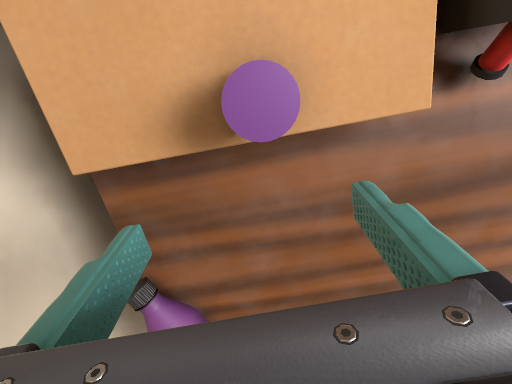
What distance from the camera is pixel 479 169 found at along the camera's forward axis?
0.985 ft

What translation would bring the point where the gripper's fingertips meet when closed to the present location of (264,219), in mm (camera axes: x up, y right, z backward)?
(-16, 14, -167)

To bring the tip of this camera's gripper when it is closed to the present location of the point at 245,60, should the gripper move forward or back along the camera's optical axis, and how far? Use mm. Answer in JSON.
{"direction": "forward", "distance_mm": 43}

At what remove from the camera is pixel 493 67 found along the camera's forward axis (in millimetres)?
232

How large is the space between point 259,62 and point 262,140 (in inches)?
1.64

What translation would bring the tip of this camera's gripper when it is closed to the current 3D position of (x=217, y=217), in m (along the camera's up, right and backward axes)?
(-0.013, -0.038, -0.165)

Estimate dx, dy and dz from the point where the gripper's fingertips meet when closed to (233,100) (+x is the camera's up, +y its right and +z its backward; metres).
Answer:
(0.065, -0.008, -0.005)

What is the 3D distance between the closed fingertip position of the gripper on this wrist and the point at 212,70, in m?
0.112

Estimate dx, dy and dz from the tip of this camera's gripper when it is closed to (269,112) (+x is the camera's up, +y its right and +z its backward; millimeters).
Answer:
(59, 12, -8)

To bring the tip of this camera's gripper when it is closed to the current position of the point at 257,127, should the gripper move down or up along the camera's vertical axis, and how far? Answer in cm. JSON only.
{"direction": "up", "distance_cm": 5.2}

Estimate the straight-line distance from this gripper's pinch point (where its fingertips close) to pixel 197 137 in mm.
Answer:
94

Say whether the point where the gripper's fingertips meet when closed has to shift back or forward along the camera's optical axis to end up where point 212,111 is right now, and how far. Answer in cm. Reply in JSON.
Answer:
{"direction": "forward", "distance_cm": 5.7}

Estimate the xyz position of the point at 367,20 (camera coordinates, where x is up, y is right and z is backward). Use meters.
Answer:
(0.112, 0.073, -0.187)

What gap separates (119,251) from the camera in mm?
128

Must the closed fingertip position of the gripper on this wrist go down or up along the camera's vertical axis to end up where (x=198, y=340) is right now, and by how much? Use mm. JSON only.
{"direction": "down", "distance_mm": 16}

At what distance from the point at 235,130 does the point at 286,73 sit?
41 millimetres

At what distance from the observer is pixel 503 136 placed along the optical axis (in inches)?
11.29

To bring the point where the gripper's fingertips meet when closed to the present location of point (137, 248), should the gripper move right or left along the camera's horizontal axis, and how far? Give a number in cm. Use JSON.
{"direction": "left", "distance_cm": 5.4}

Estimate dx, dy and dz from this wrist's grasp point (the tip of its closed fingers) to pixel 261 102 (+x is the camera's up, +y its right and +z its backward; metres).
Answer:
(0.064, 0.008, -0.005)

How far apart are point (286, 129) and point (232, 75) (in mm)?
42
